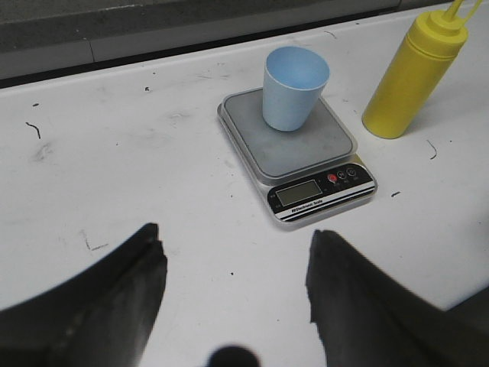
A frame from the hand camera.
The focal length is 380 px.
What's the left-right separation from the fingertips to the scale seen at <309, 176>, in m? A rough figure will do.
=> Right: 0.08m
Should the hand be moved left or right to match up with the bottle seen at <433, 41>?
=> Right
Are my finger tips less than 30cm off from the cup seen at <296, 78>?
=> No
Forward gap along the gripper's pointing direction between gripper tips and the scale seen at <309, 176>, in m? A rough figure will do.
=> 0.33m
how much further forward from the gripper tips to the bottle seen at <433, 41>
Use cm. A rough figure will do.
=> 35cm
